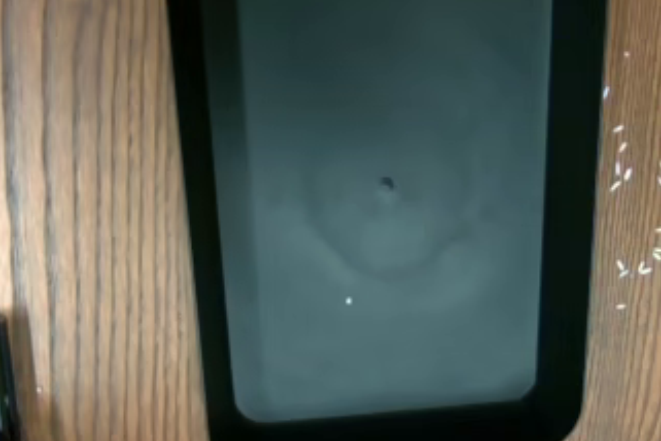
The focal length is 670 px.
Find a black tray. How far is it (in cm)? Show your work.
Location: (386, 34)
Edges: (186, 192), (594, 192)
Apparent size = 594 - 186 = 408 px
Physical size ≈ 20.7 cm
Depth = focal length · physical size / apparent size = 670 · 20.7 / 408 = 34.0 cm
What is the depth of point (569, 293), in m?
0.37
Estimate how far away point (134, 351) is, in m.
0.34
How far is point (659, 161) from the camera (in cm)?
35.7
